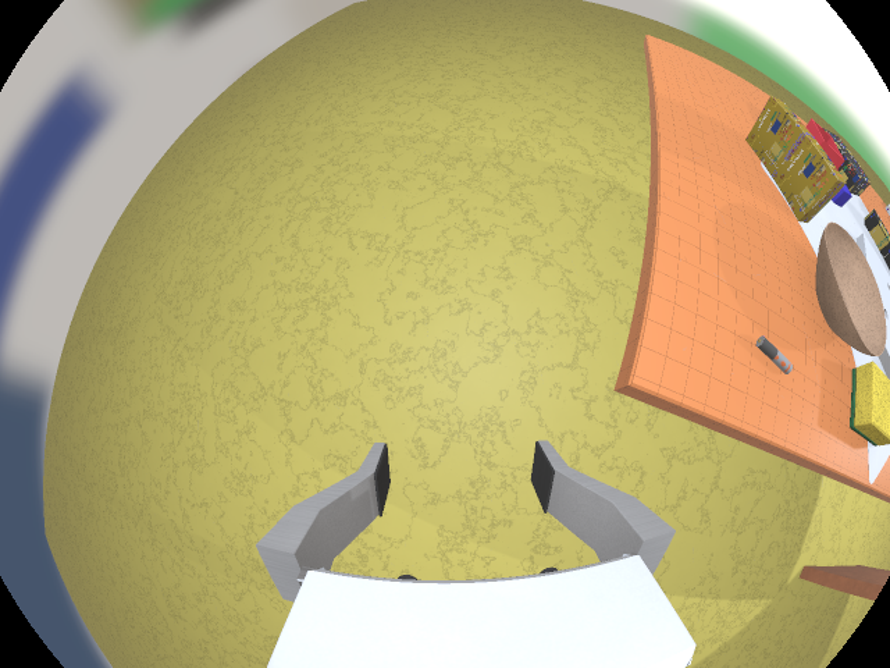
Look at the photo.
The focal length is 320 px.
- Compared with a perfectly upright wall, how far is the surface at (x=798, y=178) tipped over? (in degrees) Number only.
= 0
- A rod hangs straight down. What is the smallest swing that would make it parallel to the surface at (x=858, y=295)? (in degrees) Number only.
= 40
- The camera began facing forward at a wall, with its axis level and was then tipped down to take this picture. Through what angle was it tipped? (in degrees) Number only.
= 70
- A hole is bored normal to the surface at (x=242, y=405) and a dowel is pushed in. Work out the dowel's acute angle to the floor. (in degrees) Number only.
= 90
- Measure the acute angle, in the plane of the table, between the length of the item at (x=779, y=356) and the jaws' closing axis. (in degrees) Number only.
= 36
